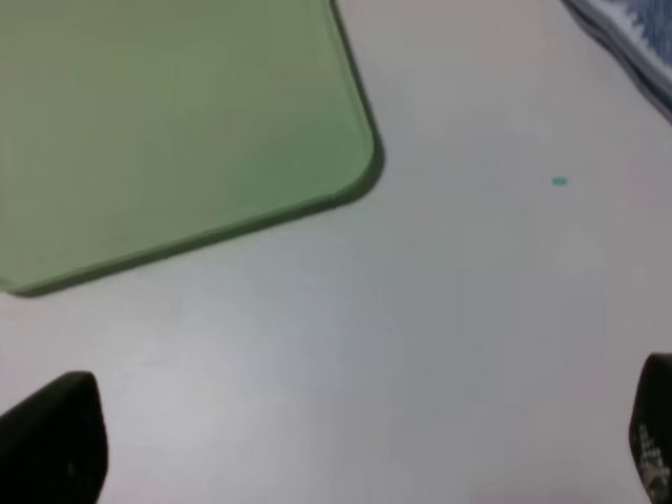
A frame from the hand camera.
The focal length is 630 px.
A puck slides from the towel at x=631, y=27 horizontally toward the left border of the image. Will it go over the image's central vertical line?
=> yes
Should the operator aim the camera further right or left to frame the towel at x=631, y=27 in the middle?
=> right
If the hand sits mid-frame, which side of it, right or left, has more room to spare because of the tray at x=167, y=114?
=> right
